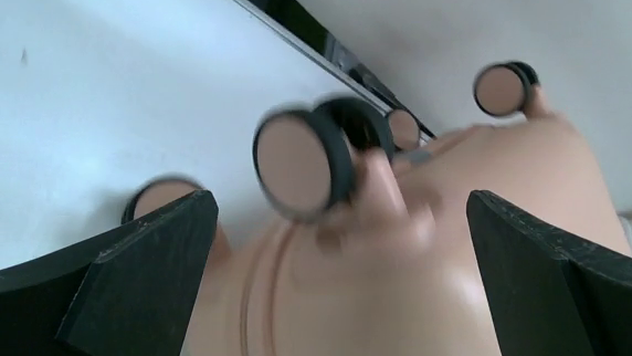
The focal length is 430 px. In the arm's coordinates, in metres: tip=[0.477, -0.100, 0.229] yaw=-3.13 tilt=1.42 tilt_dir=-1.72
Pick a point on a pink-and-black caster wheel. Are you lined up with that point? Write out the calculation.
Pink-and-black caster wheel: pixel (301, 161)
Spot straight below the gripper: (110, 276)
Offset right in the picture: about -0.001 m
Offset up in the picture: about 0.020 m
Picture right, in the arm's axes = (cos(yaw), sin(yaw)) = (cos(-3.13), sin(-3.13)) = (-1.000, -0.012)
Picture up, in the arm's axes = (-sin(yaw), cos(yaw)) = (0.012, -1.000)
Move = offset right * picture right + offset up * picture up = -0.001 * (-1.000, -0.012) + 0.020 * (0.012, -1.000) = (0.001, -0.020) m
Goal = tip + move = (0.477, -0.100) + (0.001, -0.020) = (0.478, -0.120) m
Distance to move = sqrt(0.001^2 + (-0.020)^2) = 0.02002 m
Lined up (within 0.02 m)? 0.02002 >= 0.02, so no
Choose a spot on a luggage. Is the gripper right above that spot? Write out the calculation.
Luggage: pixel (442, 300)
Spot straight below the gripper: (110, 276)
Offset right in the picture: about 0.073 m
Offset up in the picture: about -0.027 m
Picture right, in the arm's axes = (cos(yaw), sin(yaw)) = (cos(-3.13), sin(-3.13)) = (-1.000, -0.012)
Picture up, in the arm's axes = (-sin(yaw), cos(yaw)) = (0.012, -1.000)
Move = offset right * picture right + offset up * picture up = 0.073 * (-1.000, -0.012) + (-0.027) * (0.012, -1.000) = (-0.073, 0.026) m
Goal = tip + move = (0.477, -0.100) + (-0.073, 0.026) = (0.404, -0.074) m
Distance to move = sqrt((-0.073)^2 + 0.026^2) = 0.077 m
Lined up (within 0.02 m)? 0.077 >= 0.02, so no
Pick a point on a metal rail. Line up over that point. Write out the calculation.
Metal rail: pixel (261, 12)
Spot straight below the gripper: (110, 276)
Offset right in the picture: about 0.084 m
Offset up in the picture: about 0.286 m
Picture right, in the arm's axes = (cos(yaw), sin(yaw)) = (cos(-3.13), sin(-3.13)) = (-1.000, -0.012)
Picture up, in the arm's axes = (-sin(yaw), cos(yaw)) = (0.012, -1.000)
Move = offset right * picture right + offset up * picture up = 0.084 * (-1.000, -0.012) + 0.286 * (0.012, -1.000) = (-0.081, -0.287) m
Goal = tip + move = (0.477, -0.100) + (-0.081, -0.287) = (0.396, -0.387) m
Distance to move = sqrt((-0.081)^2 + (-0.287)^2) = 0.298 m
Lined up before moving (within 0.02 m)? 0.298 >= 0.02, so no
